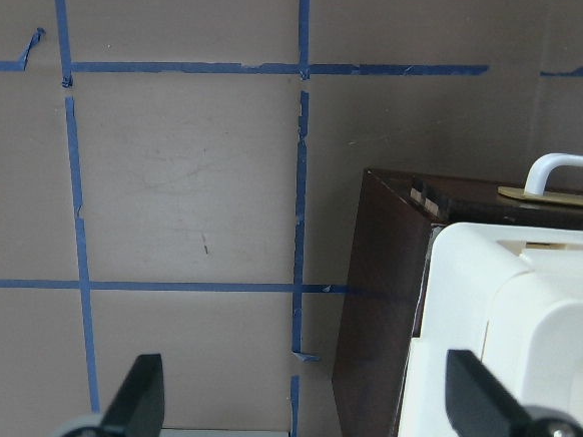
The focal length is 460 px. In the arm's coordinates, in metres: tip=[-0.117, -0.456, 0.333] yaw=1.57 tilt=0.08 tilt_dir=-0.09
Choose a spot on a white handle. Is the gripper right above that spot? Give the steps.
White handle: at (548, 161)
Where the gripper would land: (281, 190)
Offset right in the picture ≈ 0.194 m
Offset up in the picture ≈ 0.044 m
Picture right, in the arm's axes = (cos(yaw), sin(yaw)) = (cos(1.57), sin(1.57)) = (0.001, 1.000)
Picture up, in the arm's axes = (-sin(yaw), cos(yaw)) = (-1.000, 0.001)
Move = offset right · picture right + offset up · picture up = 0.194 · (0.001, 1.000) + 0.044 · (-1.000, 0.001) = (-0.044, 0.194) m
New position = tip + move = (-0.117, -0.456) + (-0.044, 0.194) = (-0.161, -0.262) m
Length of the move = √((-0.044)² + 0.194²) = 0.199 m
Lined up (within 0.02 m)? 0.199 ≥ 0.02, so no
